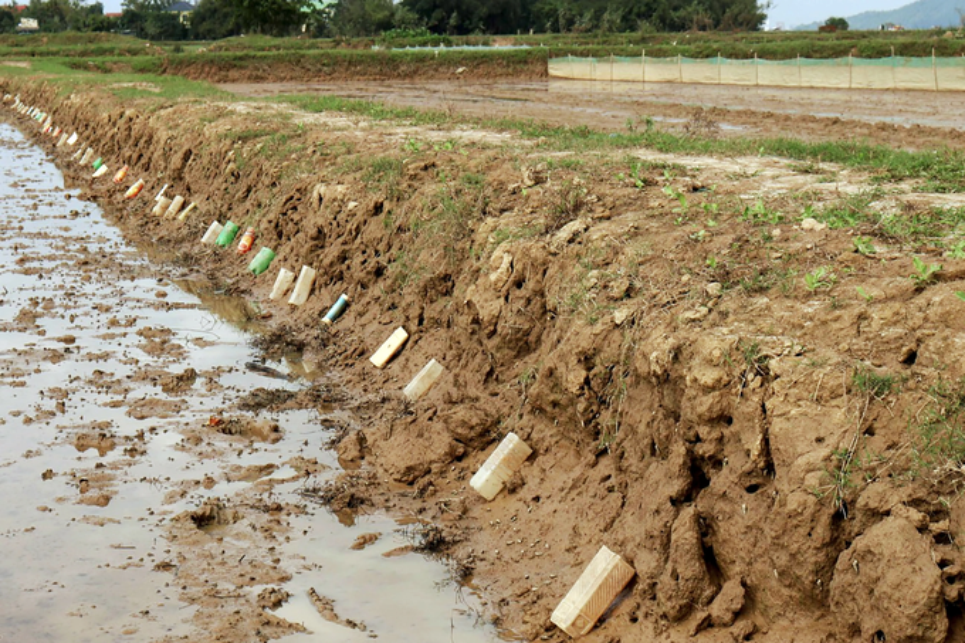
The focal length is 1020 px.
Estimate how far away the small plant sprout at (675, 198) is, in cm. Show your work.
Edges: (668, 185), (684, 216)
Physical size ~ 26.4 cm
Size in the image = sqrt((684 - 668)**2 + (216 - 185)**2) = 35 px
Distance from the camera = focal length * physical size / size in the image = 1020 * 26.4 / 35 = 769.4 cm
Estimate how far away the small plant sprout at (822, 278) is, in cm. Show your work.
Edges: (806, 288), (834, 273)
Physical size ~ 17.0 cm
Size in the image = sqrt((834 - 806)**2 + (288 - 273)**2) = 32 px
Distance from the camera = focal length * physical size / size in the image = 1020 * 17.0 / 32 = 541.9 cm
